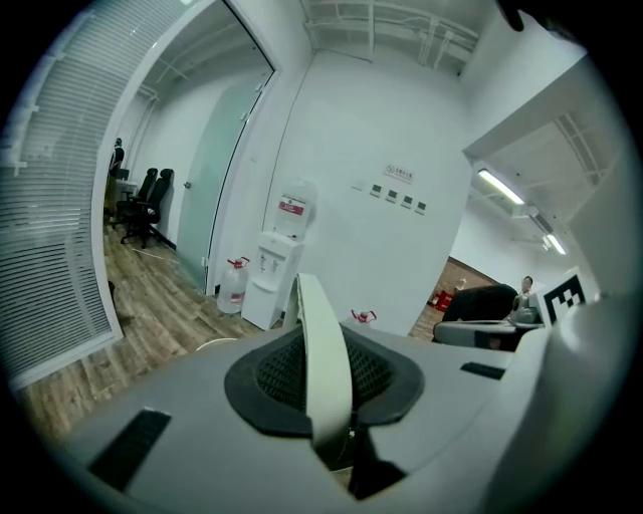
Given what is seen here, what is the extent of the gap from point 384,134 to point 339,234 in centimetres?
92.3

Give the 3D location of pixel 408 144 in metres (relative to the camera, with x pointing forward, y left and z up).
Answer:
(0.964, -0.701, 0.894)

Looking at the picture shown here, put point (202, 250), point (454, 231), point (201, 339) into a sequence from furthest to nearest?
point (202, 250) → point (454, 231) → point (201, 339)

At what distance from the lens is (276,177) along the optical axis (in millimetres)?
1210

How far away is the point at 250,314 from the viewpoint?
1.151 meters

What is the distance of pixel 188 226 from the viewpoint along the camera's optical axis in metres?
1.281

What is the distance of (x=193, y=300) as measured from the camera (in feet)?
3.621

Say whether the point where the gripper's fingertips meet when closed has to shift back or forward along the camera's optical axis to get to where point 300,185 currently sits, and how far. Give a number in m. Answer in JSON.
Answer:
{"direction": "forward", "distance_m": 0.851}

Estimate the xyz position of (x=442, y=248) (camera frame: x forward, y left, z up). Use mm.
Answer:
(1040, -982, 49)

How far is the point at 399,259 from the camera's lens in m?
1.125

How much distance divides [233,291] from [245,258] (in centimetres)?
30.2

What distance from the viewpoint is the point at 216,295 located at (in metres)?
1.301

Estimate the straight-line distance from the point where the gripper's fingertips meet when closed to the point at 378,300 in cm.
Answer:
123.0

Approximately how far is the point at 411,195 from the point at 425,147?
45.3 cm

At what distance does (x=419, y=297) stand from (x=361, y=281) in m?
0.530

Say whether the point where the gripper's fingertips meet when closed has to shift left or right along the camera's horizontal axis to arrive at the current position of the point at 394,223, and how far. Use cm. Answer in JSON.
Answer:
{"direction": "right", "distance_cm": 55.6}

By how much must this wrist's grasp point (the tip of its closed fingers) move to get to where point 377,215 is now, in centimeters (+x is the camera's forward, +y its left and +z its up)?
(100.4, -42.3, 35.7)

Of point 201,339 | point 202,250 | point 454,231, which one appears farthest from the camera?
point 202,250

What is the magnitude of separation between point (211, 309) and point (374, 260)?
145.5 cm

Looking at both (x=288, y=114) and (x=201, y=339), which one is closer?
(x=201, y=339)

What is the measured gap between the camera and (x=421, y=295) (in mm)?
1123

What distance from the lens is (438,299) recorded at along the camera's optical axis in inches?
131.22

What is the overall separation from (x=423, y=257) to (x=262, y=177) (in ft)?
5.006

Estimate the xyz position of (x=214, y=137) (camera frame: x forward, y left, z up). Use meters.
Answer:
(1.075, 1.050, 1.156)

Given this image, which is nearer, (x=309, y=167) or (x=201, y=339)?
(x=201, y=339)

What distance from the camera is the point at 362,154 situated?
1054 millimetres

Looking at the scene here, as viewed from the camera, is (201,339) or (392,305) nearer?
(201,339)
